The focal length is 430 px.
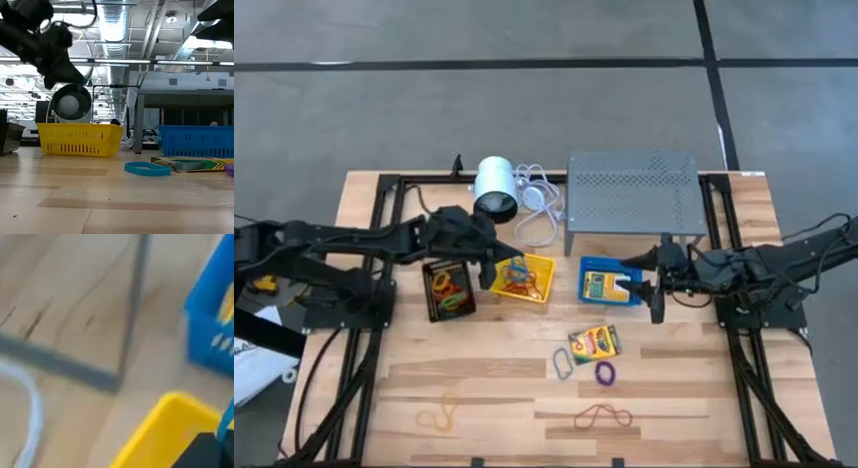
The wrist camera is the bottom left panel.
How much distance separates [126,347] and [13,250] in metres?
0.175

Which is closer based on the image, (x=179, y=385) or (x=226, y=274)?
(x=179, y=385)

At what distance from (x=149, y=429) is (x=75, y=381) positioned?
0.098m

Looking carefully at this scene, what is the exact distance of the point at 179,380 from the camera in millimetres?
311

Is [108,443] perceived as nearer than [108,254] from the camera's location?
Yes

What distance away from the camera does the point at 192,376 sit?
0.315 meters

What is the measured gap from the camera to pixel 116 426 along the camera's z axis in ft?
0.922

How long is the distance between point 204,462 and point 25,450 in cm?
19.3

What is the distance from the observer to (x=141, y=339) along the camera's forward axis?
335mm

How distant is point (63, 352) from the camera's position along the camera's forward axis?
320mm

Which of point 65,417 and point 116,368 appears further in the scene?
point 116,368

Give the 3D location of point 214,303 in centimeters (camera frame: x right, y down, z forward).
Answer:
(7.9, -3.9, 33.9)

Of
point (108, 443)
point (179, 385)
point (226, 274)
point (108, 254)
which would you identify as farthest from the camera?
point (108, 254)

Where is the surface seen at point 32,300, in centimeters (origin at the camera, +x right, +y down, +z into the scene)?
(-6.5, -3.9, 35.2)

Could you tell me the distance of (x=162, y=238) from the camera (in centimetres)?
43.2

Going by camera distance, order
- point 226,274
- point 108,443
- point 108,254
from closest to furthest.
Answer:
point 108,443 < point 226,274 < point 108,254

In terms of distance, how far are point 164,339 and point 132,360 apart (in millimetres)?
36

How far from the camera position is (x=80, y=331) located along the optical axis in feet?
1.097

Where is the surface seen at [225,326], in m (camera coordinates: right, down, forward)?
(0.071, -0.016, 0.271)

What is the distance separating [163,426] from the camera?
0.232m

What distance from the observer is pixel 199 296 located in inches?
11.45

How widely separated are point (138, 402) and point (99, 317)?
3.40 inches

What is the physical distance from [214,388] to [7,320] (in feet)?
0.535
